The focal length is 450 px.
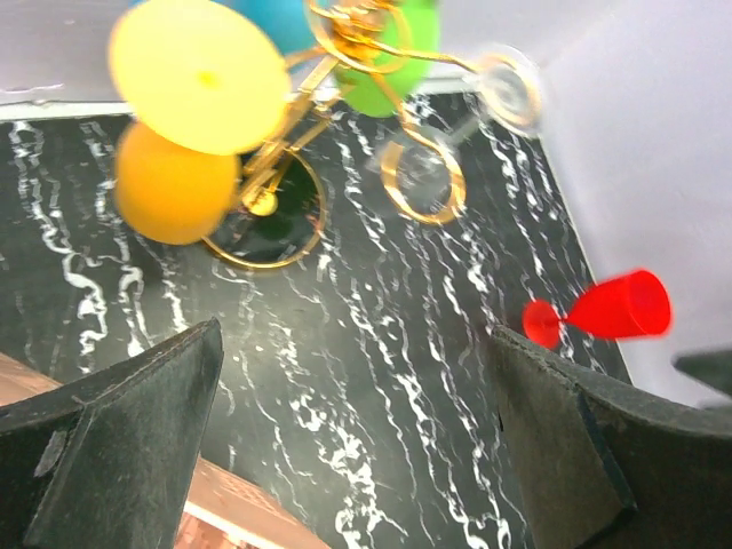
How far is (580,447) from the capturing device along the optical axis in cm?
8.5

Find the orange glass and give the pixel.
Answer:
(172, 183)

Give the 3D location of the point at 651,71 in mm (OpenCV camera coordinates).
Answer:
(426, -299, 643)

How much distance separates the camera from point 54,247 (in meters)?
0.429

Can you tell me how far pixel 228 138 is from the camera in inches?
7.95

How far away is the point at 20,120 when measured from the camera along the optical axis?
1.457 ft

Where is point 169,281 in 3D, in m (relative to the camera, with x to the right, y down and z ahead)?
(-0.196, 0.005, 0.466)

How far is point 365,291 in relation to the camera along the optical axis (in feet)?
1.832

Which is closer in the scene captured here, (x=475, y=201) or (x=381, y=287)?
(x=381, y=287)

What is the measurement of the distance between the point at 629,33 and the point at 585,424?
78.8 centimetres

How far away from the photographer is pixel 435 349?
22.88 inches

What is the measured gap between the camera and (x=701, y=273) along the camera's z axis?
2.080 feet

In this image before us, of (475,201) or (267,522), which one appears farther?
(475,201)

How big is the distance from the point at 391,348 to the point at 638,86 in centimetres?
54.0

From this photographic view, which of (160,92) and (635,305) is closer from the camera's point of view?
(160,92)

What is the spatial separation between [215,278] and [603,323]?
45.9 cm

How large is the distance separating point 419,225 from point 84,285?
40.3cm

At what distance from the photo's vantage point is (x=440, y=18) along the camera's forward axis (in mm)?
577
